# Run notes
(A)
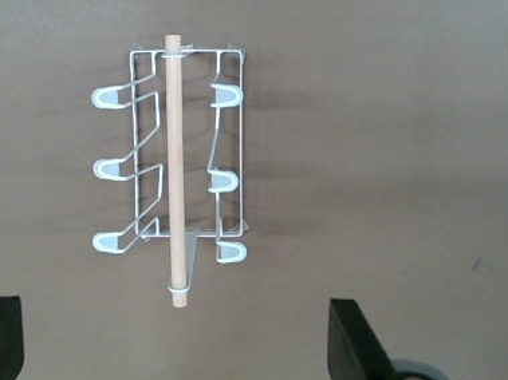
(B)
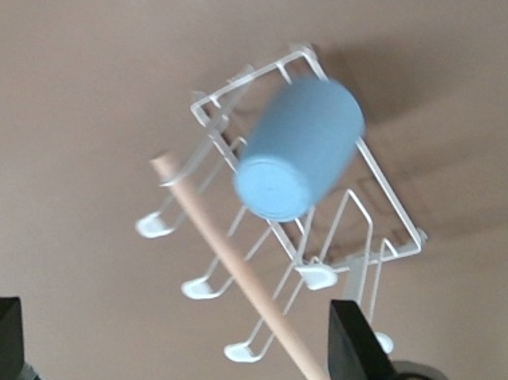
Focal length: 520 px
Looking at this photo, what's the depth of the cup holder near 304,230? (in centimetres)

53.7 centimeters

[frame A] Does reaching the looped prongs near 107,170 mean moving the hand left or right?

Left

